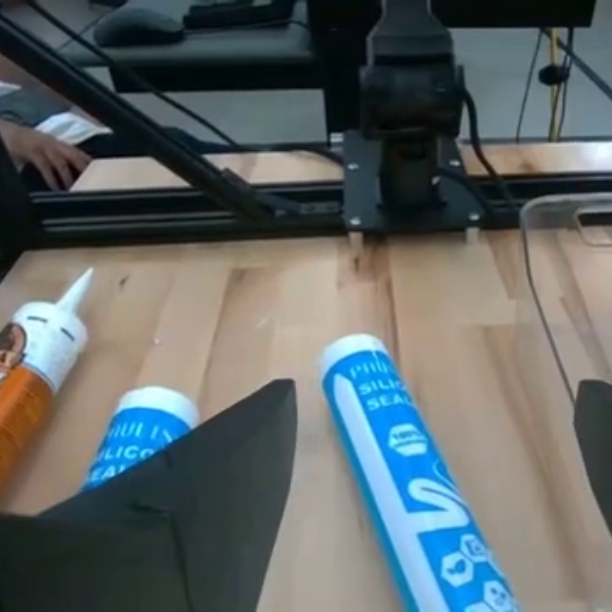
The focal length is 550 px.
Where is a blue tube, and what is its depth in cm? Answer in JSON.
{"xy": [439, 558], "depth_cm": 24.3}
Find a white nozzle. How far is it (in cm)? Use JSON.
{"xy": [70, 300], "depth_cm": 40.6}
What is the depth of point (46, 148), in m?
0.97
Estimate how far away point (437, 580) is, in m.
0.24
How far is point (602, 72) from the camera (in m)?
3.38
